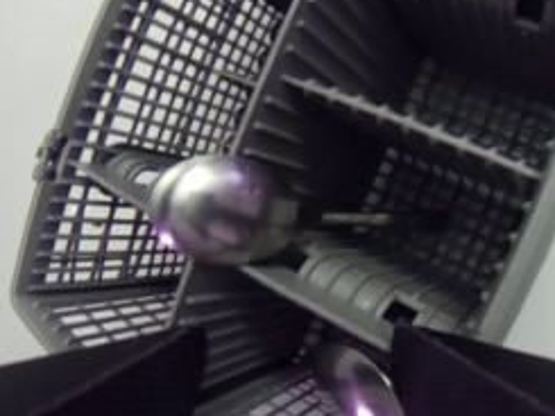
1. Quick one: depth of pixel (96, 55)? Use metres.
approximately 0.167 metres
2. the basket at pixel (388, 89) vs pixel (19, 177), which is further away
pixel (19, 177)
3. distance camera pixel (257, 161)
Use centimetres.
approximately 13.8 centimetres
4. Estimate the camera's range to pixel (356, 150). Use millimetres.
approximately 195 millimetres
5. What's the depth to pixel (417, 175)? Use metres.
approximately 0.216 metres
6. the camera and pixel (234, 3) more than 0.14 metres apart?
yes
